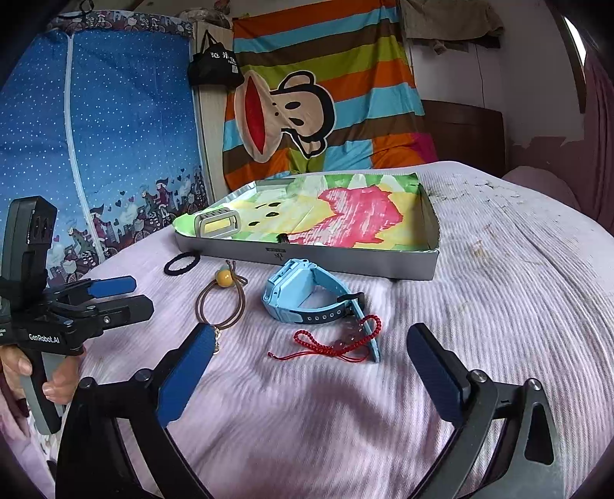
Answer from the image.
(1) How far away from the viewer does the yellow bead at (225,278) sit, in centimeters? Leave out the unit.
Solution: 22.6
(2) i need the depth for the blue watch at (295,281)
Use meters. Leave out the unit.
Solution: 0.195
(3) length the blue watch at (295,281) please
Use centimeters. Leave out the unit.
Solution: 7.8
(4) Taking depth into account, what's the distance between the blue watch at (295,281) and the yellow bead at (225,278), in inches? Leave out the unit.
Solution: 3.1
